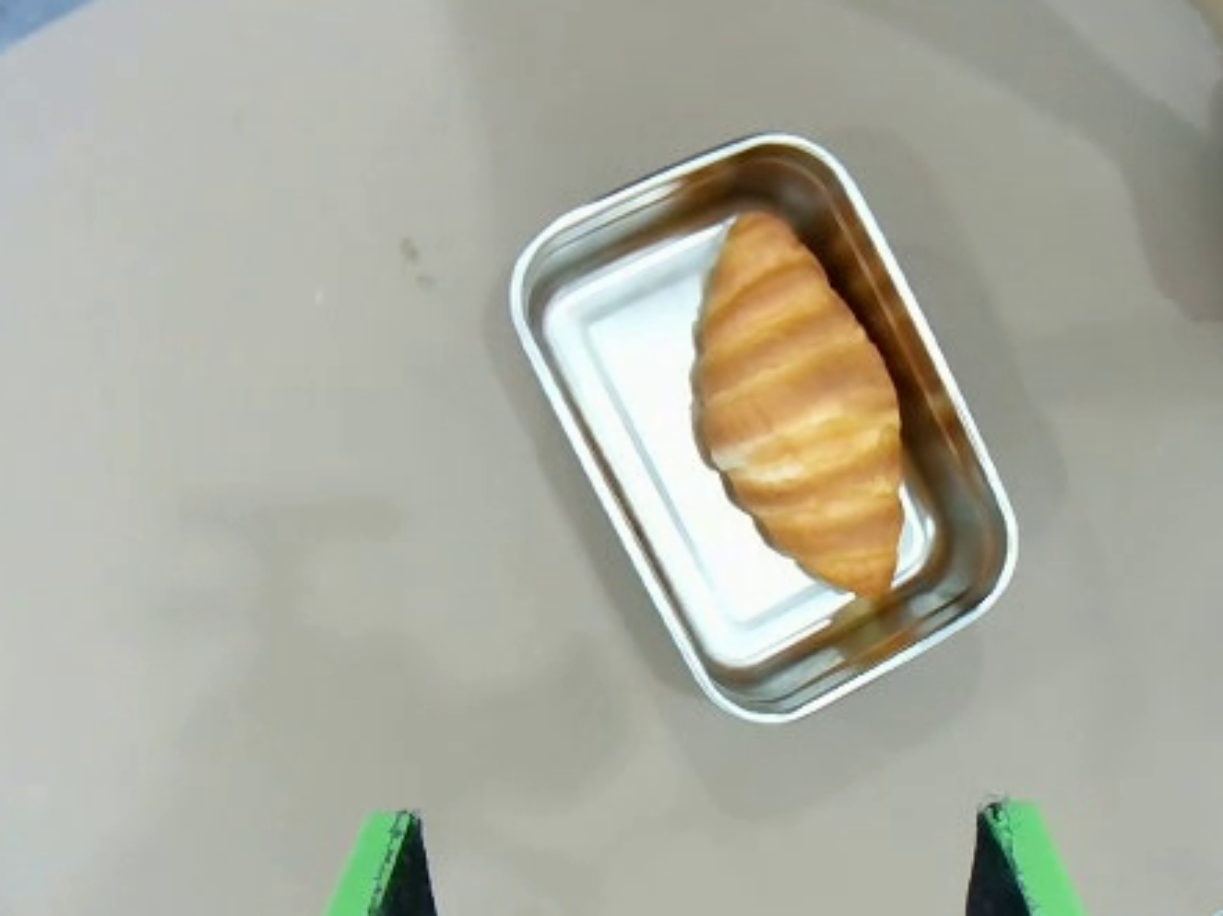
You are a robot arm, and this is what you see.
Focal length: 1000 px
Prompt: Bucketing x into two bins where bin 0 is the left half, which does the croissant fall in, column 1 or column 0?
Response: Column 1.

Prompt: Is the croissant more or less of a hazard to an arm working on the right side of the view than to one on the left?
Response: More.

